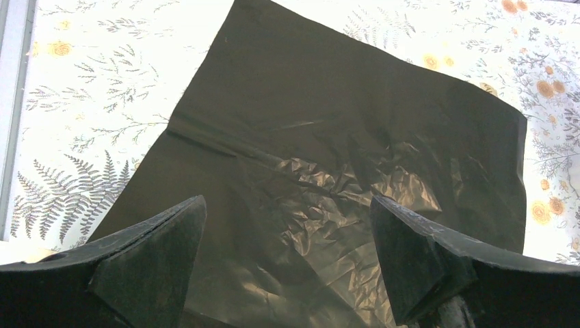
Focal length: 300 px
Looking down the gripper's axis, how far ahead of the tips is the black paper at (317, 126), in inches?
9.3 inches
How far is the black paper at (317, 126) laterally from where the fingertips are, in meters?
0.039 meters to the right
